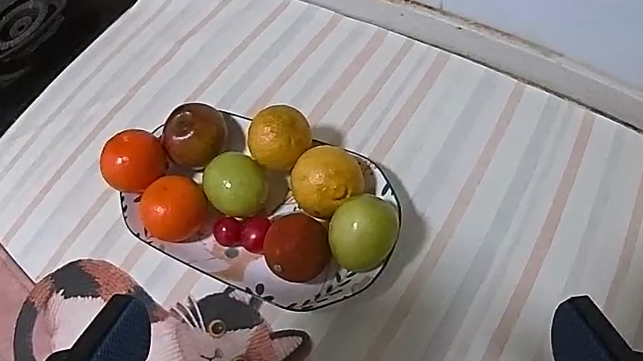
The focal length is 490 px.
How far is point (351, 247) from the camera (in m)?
0.374
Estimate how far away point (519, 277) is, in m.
0.406
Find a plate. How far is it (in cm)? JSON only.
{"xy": [235, 266], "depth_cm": 41.6}
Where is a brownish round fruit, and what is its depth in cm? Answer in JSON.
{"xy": [297, 249], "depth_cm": 37.5}
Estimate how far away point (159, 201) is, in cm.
40.7
